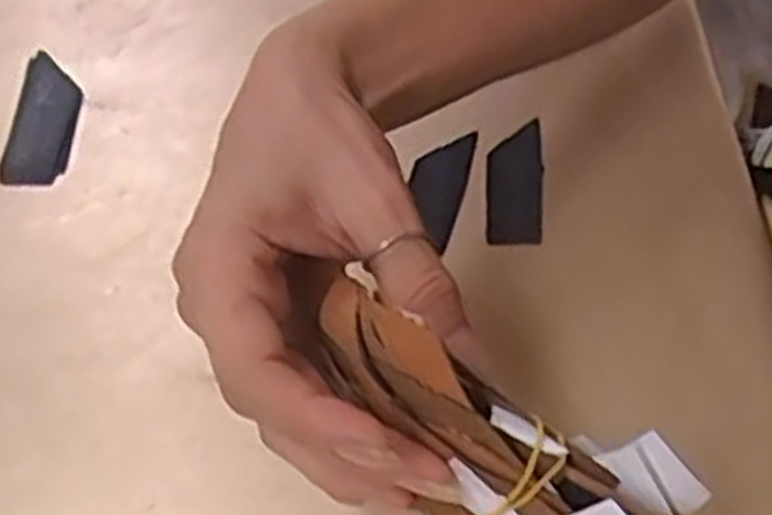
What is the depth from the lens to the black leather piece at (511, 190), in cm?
43.7
